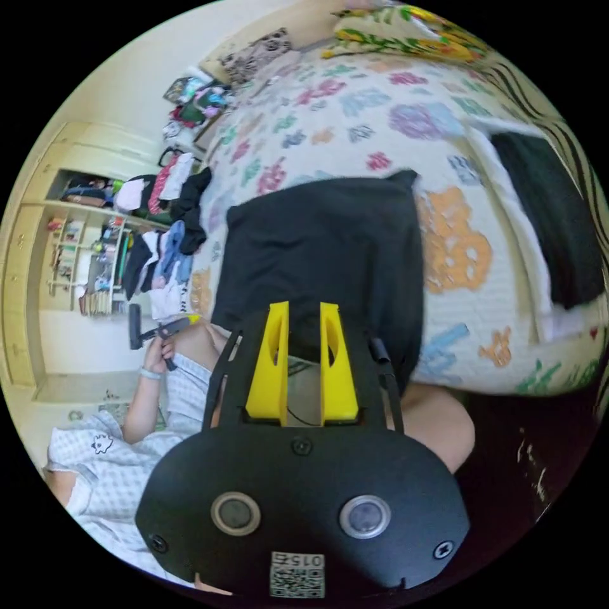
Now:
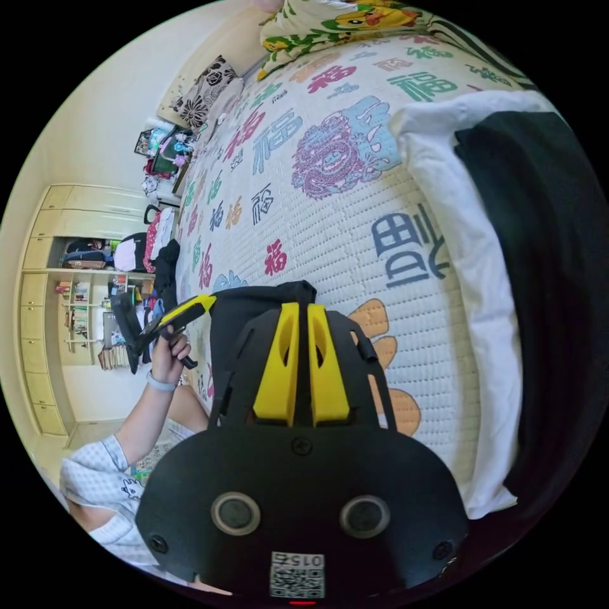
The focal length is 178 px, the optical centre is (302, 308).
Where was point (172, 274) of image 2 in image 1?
[197, 200]
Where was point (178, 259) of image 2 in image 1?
[209, 186]
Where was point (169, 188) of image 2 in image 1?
[190, 137]
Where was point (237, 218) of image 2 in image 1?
[327, 139]
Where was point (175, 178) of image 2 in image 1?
[200, 128]
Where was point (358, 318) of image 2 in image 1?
[447, 193]
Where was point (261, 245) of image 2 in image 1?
[362, 153]
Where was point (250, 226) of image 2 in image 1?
[346, 143]
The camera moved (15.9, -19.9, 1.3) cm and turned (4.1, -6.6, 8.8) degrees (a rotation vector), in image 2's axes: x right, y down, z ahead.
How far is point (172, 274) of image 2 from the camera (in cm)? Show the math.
In image 1: (197, 200)
Lens distortion: too large to triangulate
Estimated depth ≈ 69.5 cm
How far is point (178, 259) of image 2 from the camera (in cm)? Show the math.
In image 1: (209, 186)
Lens distortion: too large to triangulate
Estimated depth ≈ 69.6 cm
